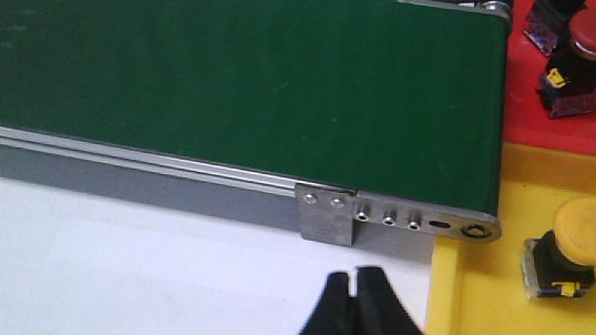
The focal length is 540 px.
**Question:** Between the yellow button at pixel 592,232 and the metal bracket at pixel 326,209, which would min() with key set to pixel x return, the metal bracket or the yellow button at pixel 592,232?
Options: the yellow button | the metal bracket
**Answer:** the metal bracket

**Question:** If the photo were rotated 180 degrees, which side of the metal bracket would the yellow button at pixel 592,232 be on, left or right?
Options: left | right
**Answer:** left

